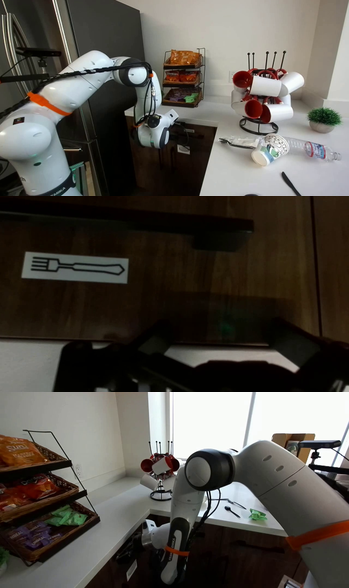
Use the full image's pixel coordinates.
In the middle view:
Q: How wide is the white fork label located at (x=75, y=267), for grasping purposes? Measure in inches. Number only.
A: 0.7
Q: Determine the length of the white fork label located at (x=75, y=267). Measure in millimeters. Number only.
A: 73
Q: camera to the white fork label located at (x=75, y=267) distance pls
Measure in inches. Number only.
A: 5.6
